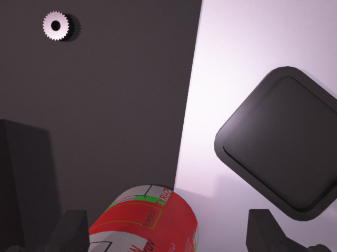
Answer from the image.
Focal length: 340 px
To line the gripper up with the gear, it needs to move 8 cm to the left.
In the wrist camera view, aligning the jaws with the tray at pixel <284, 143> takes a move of 8 cm to the right and 0 cm up.
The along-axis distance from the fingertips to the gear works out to 13 cm.
